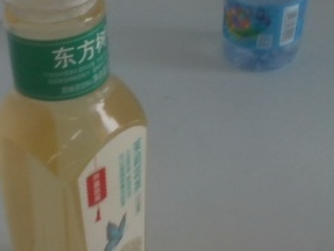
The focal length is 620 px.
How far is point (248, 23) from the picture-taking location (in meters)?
0.515

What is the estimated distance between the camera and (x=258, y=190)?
42.2 centimetres

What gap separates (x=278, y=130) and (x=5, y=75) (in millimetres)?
240

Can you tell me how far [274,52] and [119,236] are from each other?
0.284 metres

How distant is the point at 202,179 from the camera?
430mm

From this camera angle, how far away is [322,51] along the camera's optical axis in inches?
22.33

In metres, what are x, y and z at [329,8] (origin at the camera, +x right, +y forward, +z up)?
(0.154, 0.632, 0.112)

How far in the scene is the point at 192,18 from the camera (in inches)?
24.62

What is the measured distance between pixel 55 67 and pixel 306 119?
0.990 ft

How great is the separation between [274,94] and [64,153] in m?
0.303

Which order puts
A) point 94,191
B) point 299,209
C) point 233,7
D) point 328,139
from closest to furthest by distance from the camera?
1. point 94,191
2. point 299,209
3. point 328,139
4. point 233,7

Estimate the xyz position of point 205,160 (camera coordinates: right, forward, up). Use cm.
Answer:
(2.7, 44.7, -2.5)

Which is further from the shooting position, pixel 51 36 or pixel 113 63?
pixel 113 63

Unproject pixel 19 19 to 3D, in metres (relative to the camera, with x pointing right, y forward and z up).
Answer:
(-0.051, 0.212, 0.037)

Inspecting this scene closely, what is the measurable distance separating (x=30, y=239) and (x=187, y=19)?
15.16 inches

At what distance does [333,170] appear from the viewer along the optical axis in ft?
1.440

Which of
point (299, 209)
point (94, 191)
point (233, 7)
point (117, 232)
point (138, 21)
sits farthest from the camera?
point (138, 21)

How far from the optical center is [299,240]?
1.265 feet

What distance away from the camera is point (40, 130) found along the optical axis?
0.776 feet

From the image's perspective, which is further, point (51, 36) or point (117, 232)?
point (117, 232)

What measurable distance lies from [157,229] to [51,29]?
0.678 feet

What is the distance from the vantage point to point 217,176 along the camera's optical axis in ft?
1.420

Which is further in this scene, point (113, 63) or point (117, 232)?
point (113, 63)
